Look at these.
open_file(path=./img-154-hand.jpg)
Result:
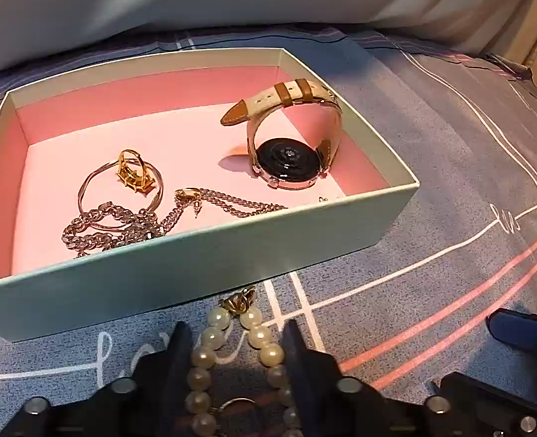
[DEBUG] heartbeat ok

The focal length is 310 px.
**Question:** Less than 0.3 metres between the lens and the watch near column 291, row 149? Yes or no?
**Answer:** yes

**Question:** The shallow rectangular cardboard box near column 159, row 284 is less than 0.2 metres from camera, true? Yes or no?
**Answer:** yes

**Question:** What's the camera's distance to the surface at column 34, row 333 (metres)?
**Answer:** about 0.093 metres

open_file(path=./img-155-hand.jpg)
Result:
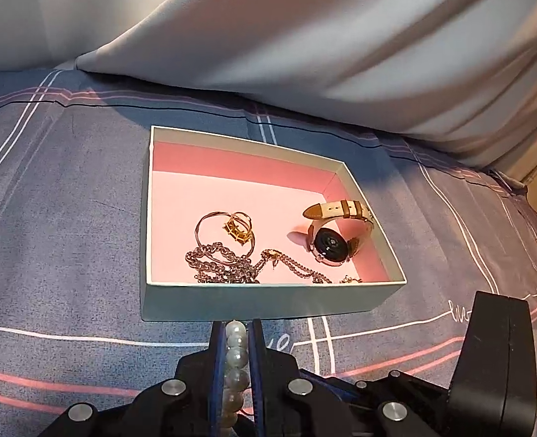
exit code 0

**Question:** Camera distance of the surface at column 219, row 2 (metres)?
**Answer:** about 0.210 metres

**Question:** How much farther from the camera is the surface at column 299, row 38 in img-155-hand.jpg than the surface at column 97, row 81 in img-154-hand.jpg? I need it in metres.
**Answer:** 0.111 metres

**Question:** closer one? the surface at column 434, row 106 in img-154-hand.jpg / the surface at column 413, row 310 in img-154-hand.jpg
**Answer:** the surface at column 413, row 310 in img-154-hand.jpg

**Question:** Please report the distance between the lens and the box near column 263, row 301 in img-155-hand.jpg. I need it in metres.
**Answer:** about 0.187 metres

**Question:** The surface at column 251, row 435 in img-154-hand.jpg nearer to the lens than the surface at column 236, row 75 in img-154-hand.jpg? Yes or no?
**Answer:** yes

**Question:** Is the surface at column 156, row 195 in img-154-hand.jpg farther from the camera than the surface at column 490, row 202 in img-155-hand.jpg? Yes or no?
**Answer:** no

